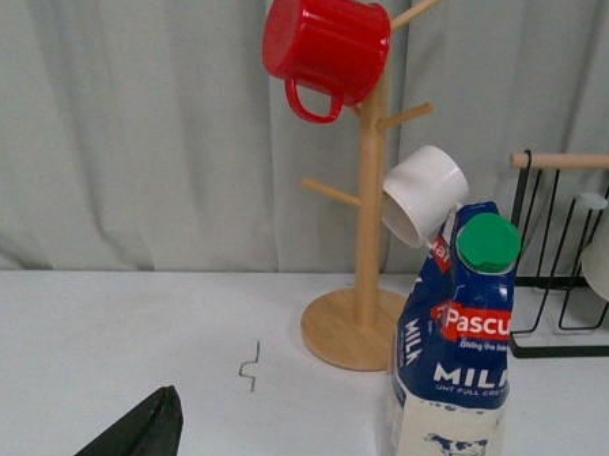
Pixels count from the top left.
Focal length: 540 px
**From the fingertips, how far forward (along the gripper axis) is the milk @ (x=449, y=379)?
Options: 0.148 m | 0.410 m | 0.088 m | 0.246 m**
0.148 m

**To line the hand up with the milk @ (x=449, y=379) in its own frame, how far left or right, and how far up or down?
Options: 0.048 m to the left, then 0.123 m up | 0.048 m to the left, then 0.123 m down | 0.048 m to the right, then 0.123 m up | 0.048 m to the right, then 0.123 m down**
0.048 m to the right, then 0.123 m down

